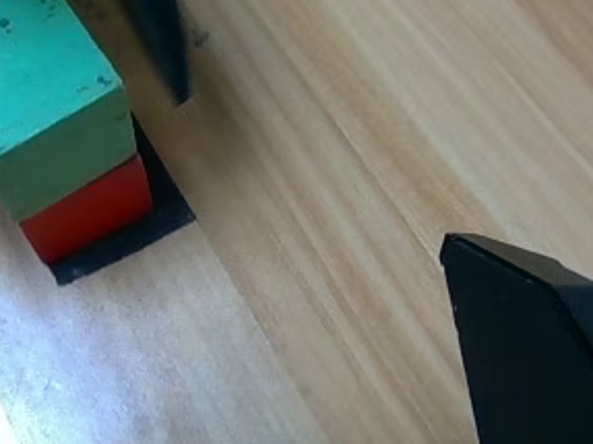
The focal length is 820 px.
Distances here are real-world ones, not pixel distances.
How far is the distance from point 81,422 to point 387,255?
0.106m

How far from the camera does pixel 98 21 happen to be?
0.292 metres

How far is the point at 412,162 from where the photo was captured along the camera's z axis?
10.83 inches

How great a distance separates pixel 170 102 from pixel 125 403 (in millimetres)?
106

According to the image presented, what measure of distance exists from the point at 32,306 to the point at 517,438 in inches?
6.92

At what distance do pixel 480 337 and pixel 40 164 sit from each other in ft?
0.406

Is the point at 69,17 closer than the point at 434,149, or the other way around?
the point at 69,17

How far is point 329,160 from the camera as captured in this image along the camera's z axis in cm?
27.4

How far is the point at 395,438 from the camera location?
0.781ft

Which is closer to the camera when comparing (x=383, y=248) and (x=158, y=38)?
(x=158, y=38)

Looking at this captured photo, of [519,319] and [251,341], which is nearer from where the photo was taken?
[519,319]

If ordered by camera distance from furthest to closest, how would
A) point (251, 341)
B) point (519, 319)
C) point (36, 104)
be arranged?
point (251, 341) > point (36, 104) > point (519, 319)

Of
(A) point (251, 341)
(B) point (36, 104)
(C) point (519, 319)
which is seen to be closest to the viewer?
(C) point (519, 319)

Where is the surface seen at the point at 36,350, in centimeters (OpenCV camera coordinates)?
(-8.0, 4.0, 24.2)

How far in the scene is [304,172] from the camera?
0.272m

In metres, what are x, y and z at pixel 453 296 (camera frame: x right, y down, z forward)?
(0.023, 0.011, 0.131)

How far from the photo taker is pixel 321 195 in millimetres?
268

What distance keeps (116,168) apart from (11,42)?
47 mm

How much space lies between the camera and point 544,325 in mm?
106

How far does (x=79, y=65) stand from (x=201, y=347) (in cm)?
9.5

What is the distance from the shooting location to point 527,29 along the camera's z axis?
0.299 metres

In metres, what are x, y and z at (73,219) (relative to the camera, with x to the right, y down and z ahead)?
(-0.066, -0.001, 0.237)

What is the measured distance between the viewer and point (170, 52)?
0.216 m
